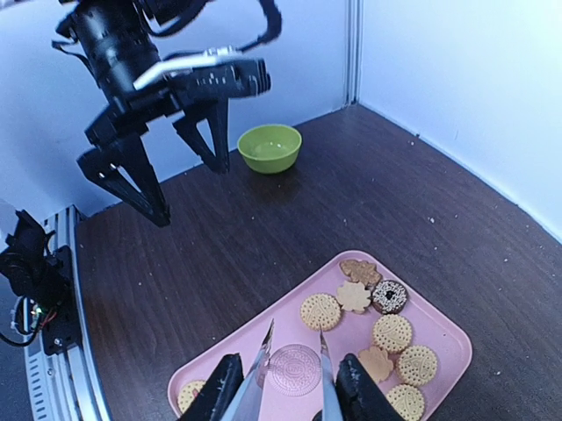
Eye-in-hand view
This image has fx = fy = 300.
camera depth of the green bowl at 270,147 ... 56 cm.
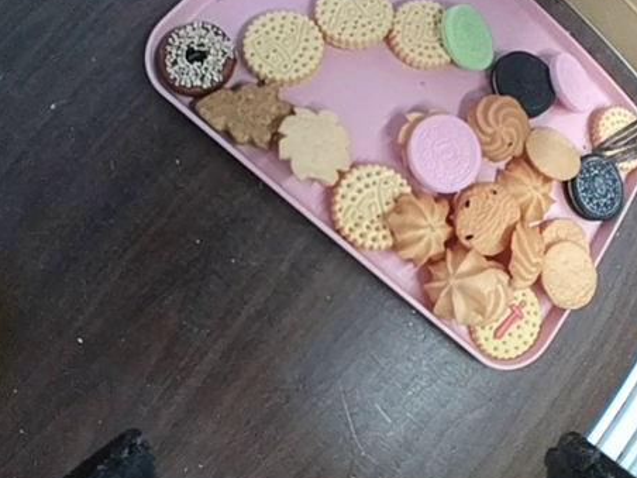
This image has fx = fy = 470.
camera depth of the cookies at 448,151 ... 26 cm.
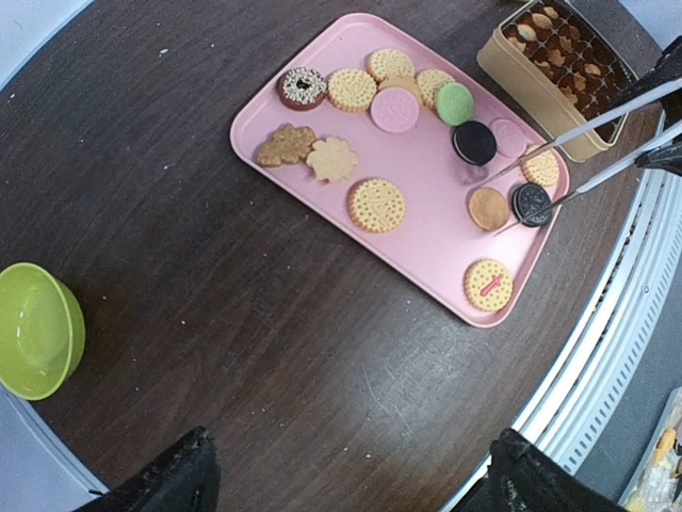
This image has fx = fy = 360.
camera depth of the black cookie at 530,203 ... 33 cm.
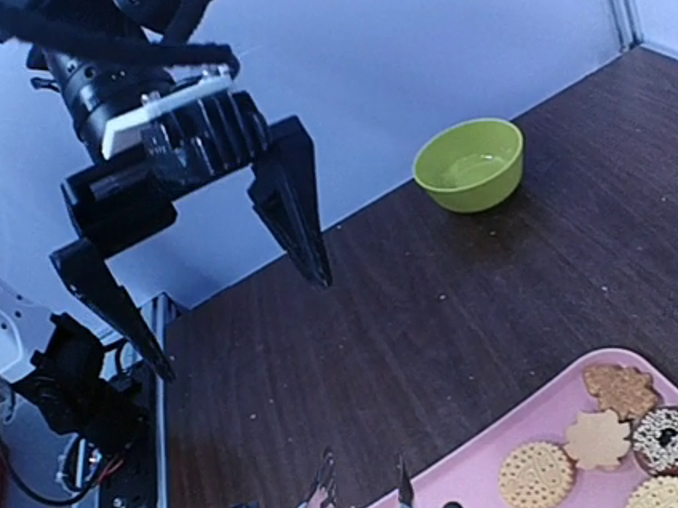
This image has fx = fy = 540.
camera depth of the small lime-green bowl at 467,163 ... 55 cm.
